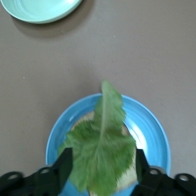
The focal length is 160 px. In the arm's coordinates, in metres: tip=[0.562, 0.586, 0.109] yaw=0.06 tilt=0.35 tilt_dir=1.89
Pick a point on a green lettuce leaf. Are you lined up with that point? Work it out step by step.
Green lettuce leaf: pixel (102, 142)
Spot straight below the gripper: (112, 149)
Gap right in the picture ~ -0.015 m
Gap up in the picture ~ 0.009 m
Picture right, in the arm's axes = (cos(yaw), sin(yaw)) = (cos(0.06), sin(0.06)) = (0.998, 0.060)
Picture up, in the arm's axes = (-sin(yaw), cos(yaw)) = (-0.060, 0.998)
Move = gap right * picture right + gap up * picture up = -0.015 * (0.998, 0.060) + 0.009 * (-0.060, 0.998) = (-0.016, 0.008) m
Target = tip + move = (0.562, 0.586) + (-0.016, 0.008) = (0.546, 0.594) m
Distance to move = sqrt((-0.016)**2 + 0.008**2) = 0.018 m
Lined up (within 0.02 m)? 0.018 < 0.02, so yes
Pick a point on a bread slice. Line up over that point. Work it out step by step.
Bread slice: pixel (126, 181)
Spot straight below the gripper: (112, 149)
Gap right in the picture ~ 0.020 m
Gap up in the picture ~ -0.052 m
Picture right, in the arm's axes = (cos(yaw), sin(yaw)) = (cos(0.06), sin(0.06)) = (0.998, 0.060)
Picture up, in the arm's axes = (-sin(yaw), cos(yaw)) = (-0.060, 0.998)
Move = gap right * picture right + gap up * picture up = 0.020 * (0.998, 0.060) + (-0.052) * (-0.060, 0.998) = (0.023, -0.051) m
Target = tip + move = (0.562, 0.586) + (0.023, -0.051) = (0.585, 0.535) m
Distance to move = sqrt(0.023**2 + (-0.051)**2) = 0.056 m
Lined up before moving (within 0.02 m)? 0.056 >= 0.02, so no
